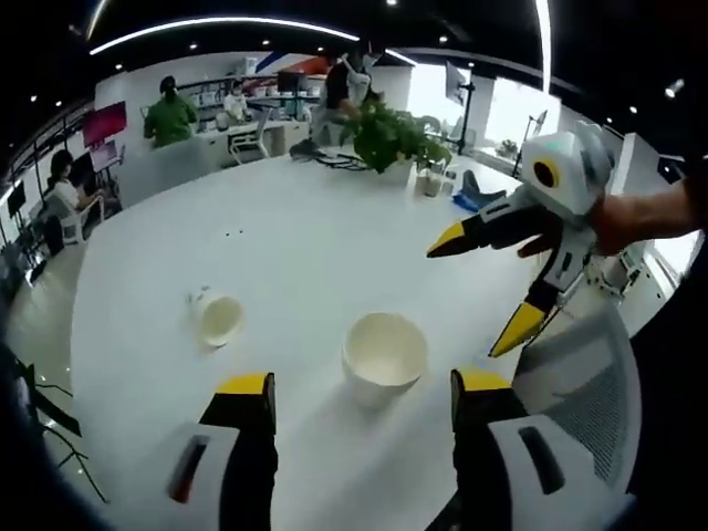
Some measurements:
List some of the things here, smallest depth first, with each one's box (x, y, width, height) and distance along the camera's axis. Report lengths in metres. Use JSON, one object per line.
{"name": "white cup", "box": [343, 313, 84, 94], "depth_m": 0.202}
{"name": "white cup", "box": [189, 287, 53, 60], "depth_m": 0.255}
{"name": "green potted plant", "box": [340, 102, 111, 72], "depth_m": 0.657}
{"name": "blue cloth", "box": [452, 192, 30, 22], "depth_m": 0.744}
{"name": "black cable", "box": [313, 154, 58, 17], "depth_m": 1.009}
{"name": "white office chair", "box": [228, 107, 45, 58], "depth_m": 2.106}
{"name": "black monitor", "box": [278, 72, 27, 22], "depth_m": 2.857}
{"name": "green potted plant", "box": [496, 139, 22, 19], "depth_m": 2.939}

